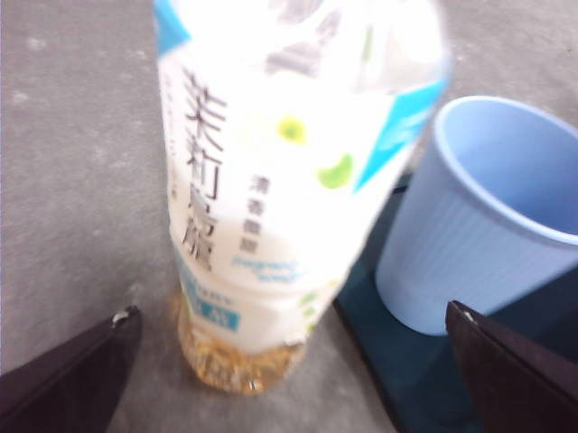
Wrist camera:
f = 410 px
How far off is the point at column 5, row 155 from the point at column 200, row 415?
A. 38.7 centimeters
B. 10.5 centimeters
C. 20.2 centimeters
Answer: C
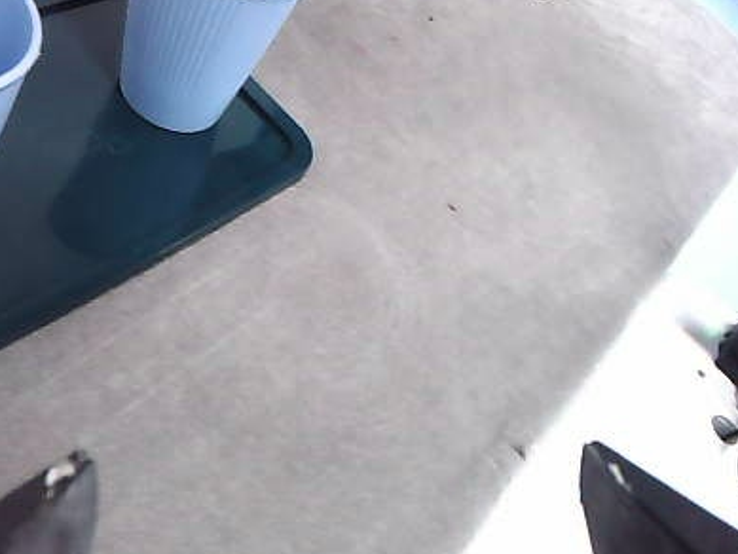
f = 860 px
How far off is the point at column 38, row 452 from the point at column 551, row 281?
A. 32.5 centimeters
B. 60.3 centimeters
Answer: A
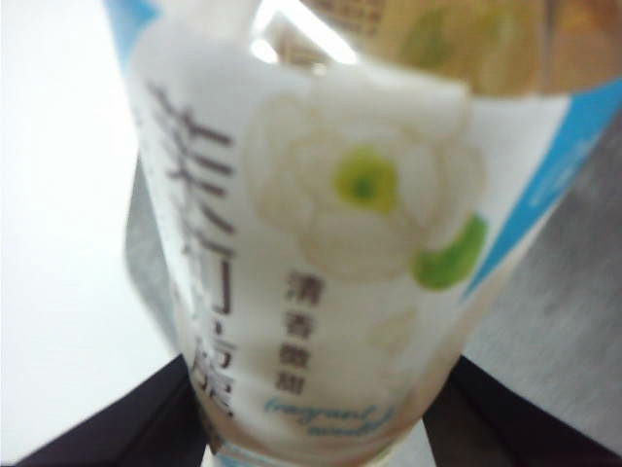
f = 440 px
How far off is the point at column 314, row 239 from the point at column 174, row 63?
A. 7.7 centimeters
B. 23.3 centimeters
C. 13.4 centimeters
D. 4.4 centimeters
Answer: D
